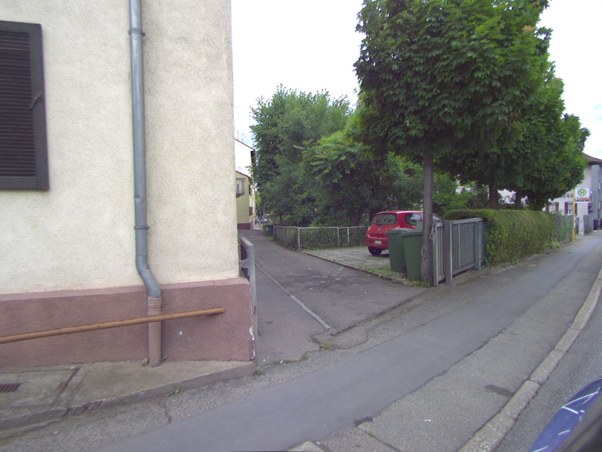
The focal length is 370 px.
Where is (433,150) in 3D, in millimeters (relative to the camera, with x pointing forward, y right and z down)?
(7115, 2441, -1358)

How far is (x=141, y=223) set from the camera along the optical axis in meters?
3.07

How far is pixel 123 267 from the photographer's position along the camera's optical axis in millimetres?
3183

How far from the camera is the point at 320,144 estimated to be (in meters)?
18.9

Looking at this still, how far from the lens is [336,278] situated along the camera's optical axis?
8.84 meters

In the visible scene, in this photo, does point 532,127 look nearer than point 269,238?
Yes

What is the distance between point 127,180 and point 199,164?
0.64 m

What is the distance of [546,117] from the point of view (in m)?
9.50

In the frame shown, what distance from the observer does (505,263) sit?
10.9 meters

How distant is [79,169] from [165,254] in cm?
100

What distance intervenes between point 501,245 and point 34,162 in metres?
10.3

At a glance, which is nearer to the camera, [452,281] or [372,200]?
[452,281]

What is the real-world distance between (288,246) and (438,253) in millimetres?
11429

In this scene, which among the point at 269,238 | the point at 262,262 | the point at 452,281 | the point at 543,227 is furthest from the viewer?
the point at 269,238

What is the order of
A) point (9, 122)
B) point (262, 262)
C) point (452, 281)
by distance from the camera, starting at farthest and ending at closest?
point (262, 262)
point (452, 281)
point (9, 122)

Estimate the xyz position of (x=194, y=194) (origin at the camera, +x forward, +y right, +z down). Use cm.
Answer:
(333, -97, -28)

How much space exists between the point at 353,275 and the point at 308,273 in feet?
4.26

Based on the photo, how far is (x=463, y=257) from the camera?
8.61 metres

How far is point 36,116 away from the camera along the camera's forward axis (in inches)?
114

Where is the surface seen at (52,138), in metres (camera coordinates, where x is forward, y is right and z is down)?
(3.00, -2.10, -0.71)

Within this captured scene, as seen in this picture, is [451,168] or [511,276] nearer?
[511,276]

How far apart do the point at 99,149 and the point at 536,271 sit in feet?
35.2

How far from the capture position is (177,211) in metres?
3.30
